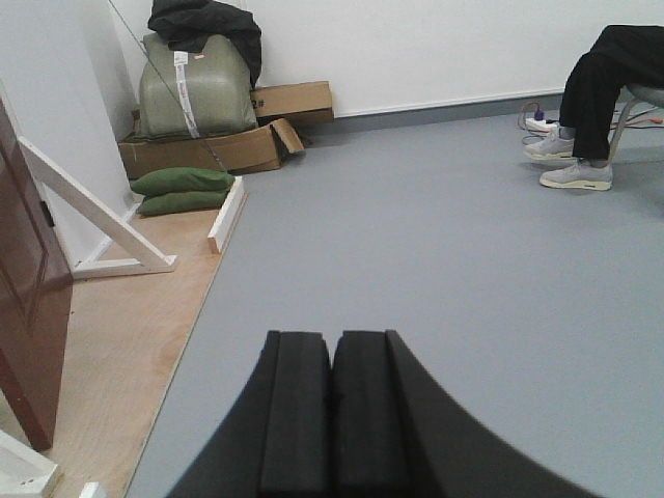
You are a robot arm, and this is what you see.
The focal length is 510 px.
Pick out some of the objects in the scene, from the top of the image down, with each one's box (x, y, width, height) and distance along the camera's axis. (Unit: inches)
- black jacket: [147, 0, 114, 86]; 110.7 in
- green sandbag: [139, 33, 118, 105]; 108.3 in
- cardboard box: [251, 81, 83, 47]; 118.4 in
- brown wooden door: [0, 102, 73, 348]; 61.2 in
- white power strip: [526, 118, 31, 14]; 119.7 in
- cardboard box: [118, 119, 186, 60]; 112.0 in
- gray sneaker: [524, 127, 50, 34]; 93.9 in
- white wooden bracket: [19, 136, 158, 143]; 77.9 in
- gray sneaker: [540, 160, 73, 31]; 88.2 in
- green sandbag: [131, 167, 103, 30]; 96.5 in
- green sandbag: [137, 192, 90, 24]; 96.8 in

